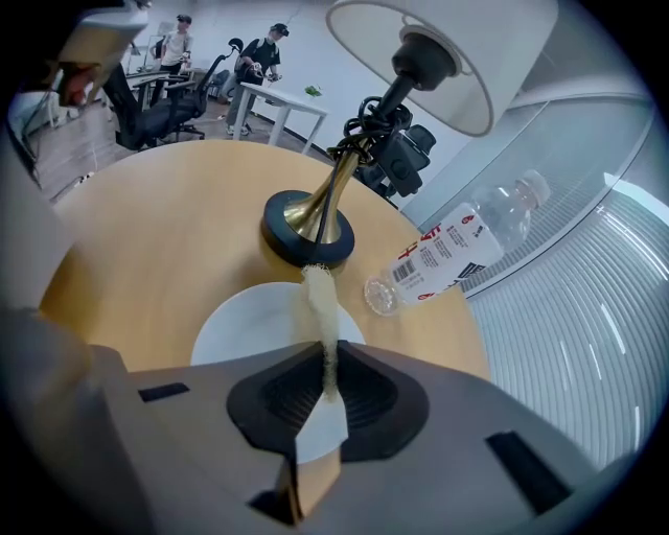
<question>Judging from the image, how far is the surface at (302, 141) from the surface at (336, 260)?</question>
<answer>3.144 meters.</answer>
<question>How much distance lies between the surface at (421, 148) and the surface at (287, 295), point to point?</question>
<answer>1.881 meters.</answer>
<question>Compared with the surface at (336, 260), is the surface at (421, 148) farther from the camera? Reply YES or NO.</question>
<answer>YES.</answer>
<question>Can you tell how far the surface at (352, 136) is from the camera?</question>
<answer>0.114 meters.</answer>
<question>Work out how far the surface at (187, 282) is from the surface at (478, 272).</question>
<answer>0.268 meters.</answer>
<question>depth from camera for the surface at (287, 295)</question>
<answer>0.149 meters.</answer>
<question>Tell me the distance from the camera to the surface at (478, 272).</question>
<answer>0.118 meters.</answer>
